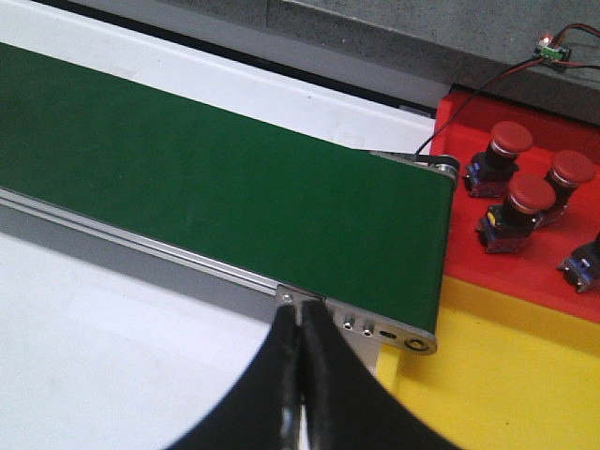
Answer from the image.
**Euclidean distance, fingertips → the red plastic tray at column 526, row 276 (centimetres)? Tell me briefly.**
Distance is 37.2 centimetres.

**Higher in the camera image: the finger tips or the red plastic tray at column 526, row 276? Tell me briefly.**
In the camera image, the red plastic tray at column 526, row 276 appears higher than the finger tips.

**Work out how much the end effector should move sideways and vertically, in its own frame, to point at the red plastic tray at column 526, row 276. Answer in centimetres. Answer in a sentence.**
It's 20.4 centimetres to the right and 13.1 centimetres down in the gripper's frame.

